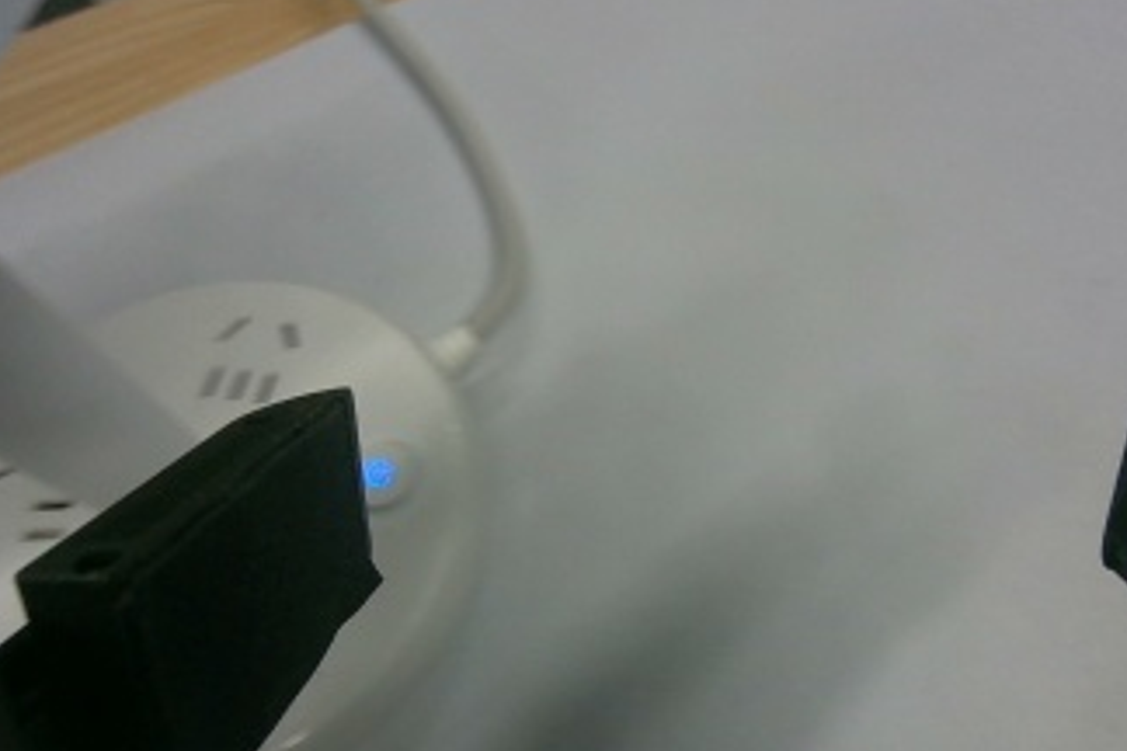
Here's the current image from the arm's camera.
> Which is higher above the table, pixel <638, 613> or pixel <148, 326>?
pixel <148, 326>
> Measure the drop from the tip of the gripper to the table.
82 mm
